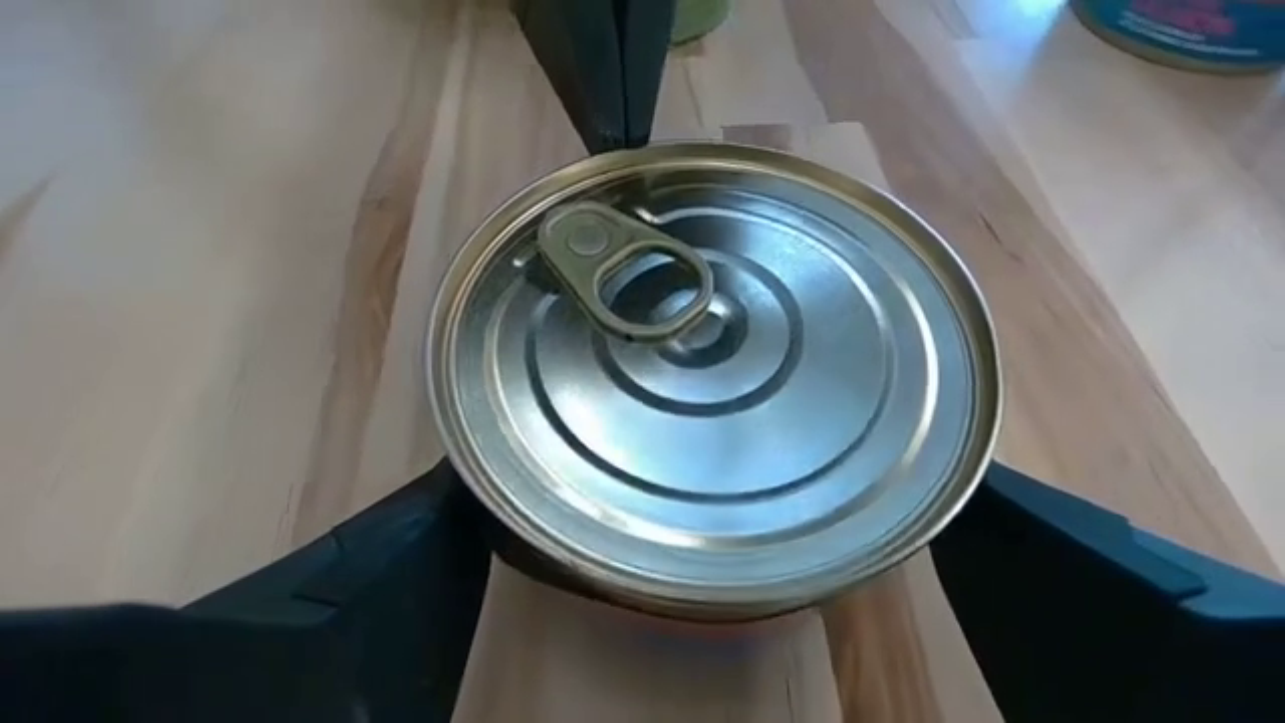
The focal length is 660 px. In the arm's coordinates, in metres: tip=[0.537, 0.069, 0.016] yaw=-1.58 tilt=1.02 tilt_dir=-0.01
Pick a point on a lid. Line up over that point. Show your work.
Lid: at (719, 428)
Going straight down, the gripper lands at: (712, 475)
Error right in the image ~ -0.001 m
Error up in the image ~ -0.004 m
Image right, in the arm's axes = (cos(yaw), sin(yaw)) = (cos(-1.58), sin(-1.58)) = (-0.009, -1.000)
Image up, in the arm's axes = (-sin(yaw), cos(yaw)) = (1.000, -0.009)
Move = error right * image right + error up * image up = -0.001 * (-0.009, -1.000) + (-0.004) * (1.000, -0.009) = (-0.004, 0.001) m
Goal = tip + move = (0.537, 0.069) + (-0.004, 0.001) = (0.533, 0.070) m
Length of the move = sqrt((-0.004)**2 + 0.001**2) = 0.004 m
Lined up before moving (within 0.02 m)? 0.004 < 0.02, so yes
